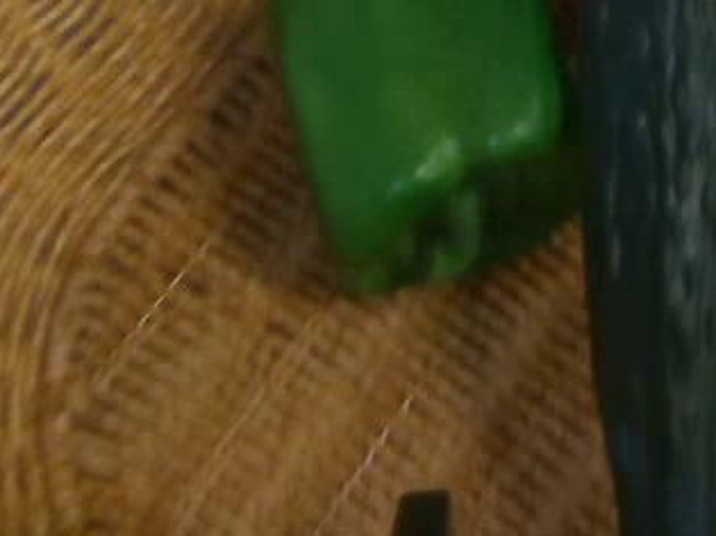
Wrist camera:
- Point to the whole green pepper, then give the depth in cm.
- [414, 87], 28.3 cm
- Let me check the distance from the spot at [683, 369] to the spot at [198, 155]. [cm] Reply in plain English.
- approx 15.0 cm
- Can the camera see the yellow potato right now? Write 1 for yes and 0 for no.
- 0
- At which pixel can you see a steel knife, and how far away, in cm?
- I can't see the steel knife here.
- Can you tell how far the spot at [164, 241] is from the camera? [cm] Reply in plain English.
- 34.1 cm.
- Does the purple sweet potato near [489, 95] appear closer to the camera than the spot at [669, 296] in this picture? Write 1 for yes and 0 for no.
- I can't spot any purple sweet potato.
